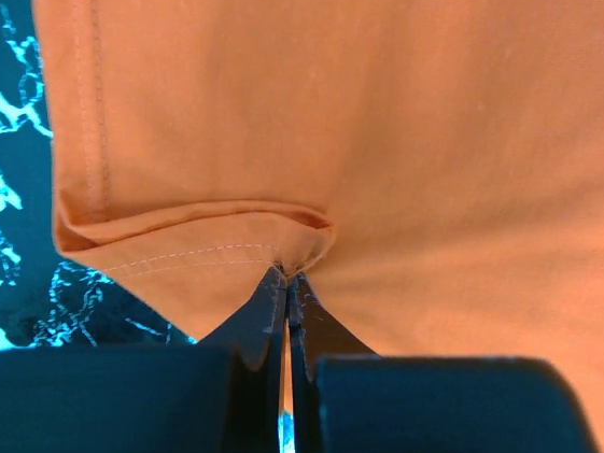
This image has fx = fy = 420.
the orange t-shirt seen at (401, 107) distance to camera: 0.13 metres.
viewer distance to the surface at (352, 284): 0.15 metres.
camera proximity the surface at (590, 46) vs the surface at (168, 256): The surface at (590, 46).
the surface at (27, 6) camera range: 0.13 metres.
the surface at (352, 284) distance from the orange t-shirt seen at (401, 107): 0.06 metres.
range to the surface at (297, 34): 0.12 metres.
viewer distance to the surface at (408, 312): 0.15 metres.
